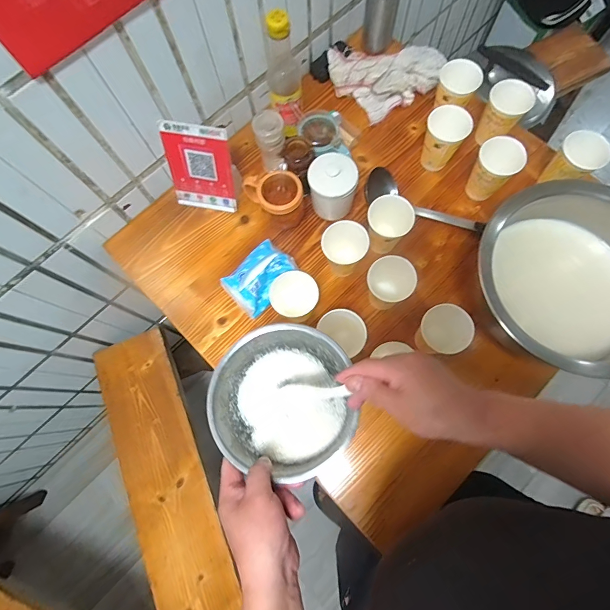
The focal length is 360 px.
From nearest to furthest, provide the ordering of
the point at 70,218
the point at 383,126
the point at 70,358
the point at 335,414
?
the point at 335,414 < the point at 70,218 < the point at 383,126 < the point at 70,358

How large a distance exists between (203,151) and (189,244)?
0.185 meters

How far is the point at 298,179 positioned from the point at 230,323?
294 mm

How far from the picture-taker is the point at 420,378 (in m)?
0.345

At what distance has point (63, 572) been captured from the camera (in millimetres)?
1186

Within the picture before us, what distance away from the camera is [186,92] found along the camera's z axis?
632 mm

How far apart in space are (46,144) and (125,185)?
6.04 inches

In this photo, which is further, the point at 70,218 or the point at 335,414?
the point at 70,218

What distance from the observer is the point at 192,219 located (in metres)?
0.754

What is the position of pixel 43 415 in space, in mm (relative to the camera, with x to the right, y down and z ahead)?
(-752, 318, 1043)

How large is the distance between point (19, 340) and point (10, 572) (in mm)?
905

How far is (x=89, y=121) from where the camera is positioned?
1.824ft

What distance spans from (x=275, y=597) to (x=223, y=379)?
0.229 meters

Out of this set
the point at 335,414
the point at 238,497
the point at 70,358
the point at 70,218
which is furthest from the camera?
the point at 70,358

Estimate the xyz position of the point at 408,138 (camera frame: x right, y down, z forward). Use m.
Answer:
(0.219, -0.353, 0.768)

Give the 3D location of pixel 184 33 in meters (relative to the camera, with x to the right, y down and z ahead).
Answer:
(-0.188, -0.424, 0.566)

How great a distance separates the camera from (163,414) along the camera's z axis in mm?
937

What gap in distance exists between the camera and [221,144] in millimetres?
633

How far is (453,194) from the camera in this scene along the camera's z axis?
731 mm

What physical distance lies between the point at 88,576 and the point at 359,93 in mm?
1614

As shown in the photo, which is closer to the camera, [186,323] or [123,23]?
[123,23]

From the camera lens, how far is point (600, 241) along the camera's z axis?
606 millimetres
